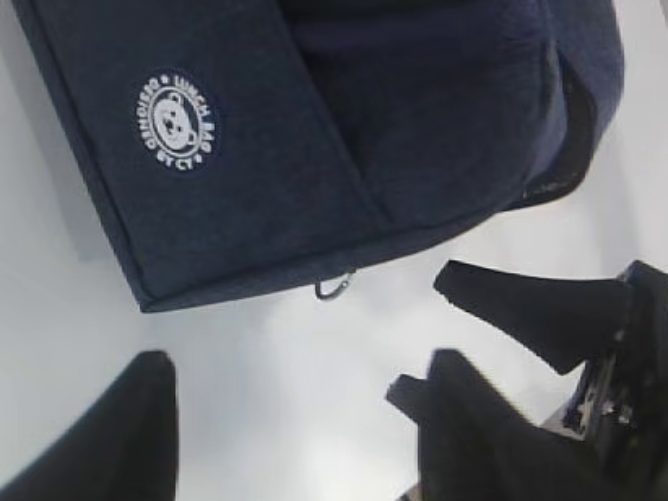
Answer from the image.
Q1. Now determine: point (309, 75) or point (226, 298), which is farther from the camera?
A1. Point (226, 298).

Q2. From where this photo was taken, how far away is point (413, 241)?
A2. ~10.0 in.

Q3. Which is closer to the camera if you compare point (356, 111) and point (69, 56)?
A3. Point (356, 111).

Q4. Camera-to-round white printed logo at (176, 124) range?
A4. ~10.4 in.

Q5. Any idea how far the round white printed logo at (176, 124) is from point (309, 75)?
A5. ~2.2 in.

Q6. Which of the two, point (254, 392) or point (127, 122), is further from the camera?
A6. Point (254, 392).

